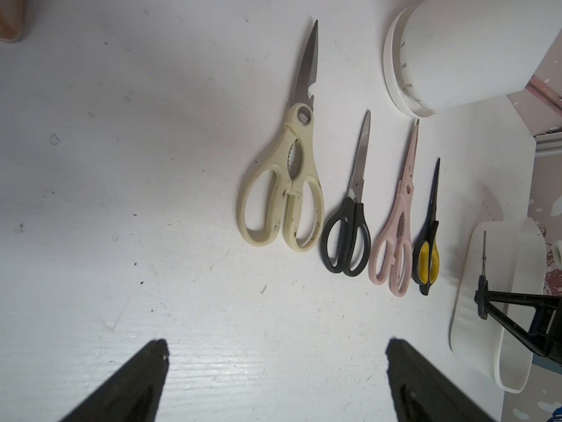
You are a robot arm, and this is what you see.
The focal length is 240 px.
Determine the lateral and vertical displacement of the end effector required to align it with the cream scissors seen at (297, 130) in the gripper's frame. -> right 1.7 centimeters, then up 5.3 centimeters
